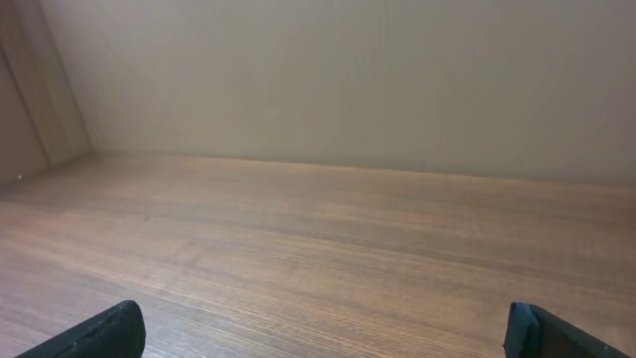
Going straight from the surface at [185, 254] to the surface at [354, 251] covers 21.8 centimetres.
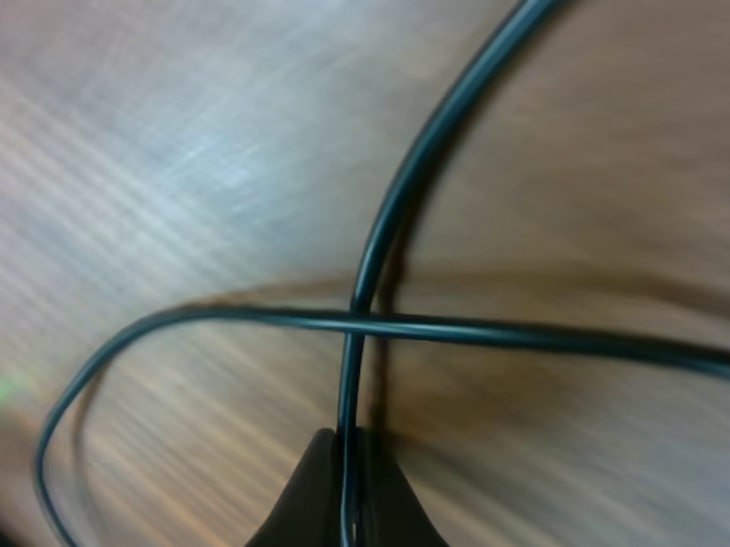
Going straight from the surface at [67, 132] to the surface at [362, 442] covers 8.6 centimetres.
